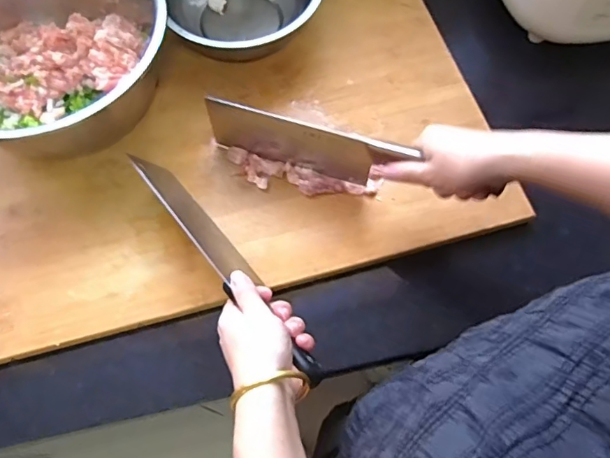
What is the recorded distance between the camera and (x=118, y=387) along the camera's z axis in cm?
49.5

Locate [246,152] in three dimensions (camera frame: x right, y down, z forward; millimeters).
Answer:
(-67, -88, 574)

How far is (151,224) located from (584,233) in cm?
46.1

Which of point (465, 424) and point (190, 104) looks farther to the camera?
point (190, 104)

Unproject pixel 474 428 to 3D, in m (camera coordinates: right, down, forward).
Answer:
(0.069, 0.081, 0.217)

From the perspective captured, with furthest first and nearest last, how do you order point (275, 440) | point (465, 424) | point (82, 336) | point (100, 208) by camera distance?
point (100, 208) → point (82, 336) → point (275, 440) → point (465, 424)

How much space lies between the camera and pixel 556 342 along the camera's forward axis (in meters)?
0.235

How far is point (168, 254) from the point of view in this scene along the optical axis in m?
0.529

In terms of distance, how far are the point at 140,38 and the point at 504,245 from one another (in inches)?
18.57

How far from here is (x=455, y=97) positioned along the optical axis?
614mm

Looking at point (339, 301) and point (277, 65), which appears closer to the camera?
point (339, 301)

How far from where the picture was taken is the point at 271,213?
21.77 inches

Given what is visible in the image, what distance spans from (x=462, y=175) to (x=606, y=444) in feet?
0.941

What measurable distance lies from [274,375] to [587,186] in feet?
0.884

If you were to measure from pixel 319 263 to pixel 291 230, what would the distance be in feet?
0.153

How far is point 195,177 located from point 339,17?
11.45 inches

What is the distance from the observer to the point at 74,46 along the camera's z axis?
56.2 centimetres

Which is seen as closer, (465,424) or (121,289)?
(465,424)

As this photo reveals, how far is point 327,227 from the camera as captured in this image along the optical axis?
55.1 centimetres

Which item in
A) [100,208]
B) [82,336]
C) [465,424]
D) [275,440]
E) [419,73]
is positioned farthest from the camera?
[419,73]

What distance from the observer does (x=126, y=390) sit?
0.494 metres

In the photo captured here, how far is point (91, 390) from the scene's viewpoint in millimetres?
491

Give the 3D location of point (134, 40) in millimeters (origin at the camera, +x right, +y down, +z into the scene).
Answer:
(-198, -218, 571)
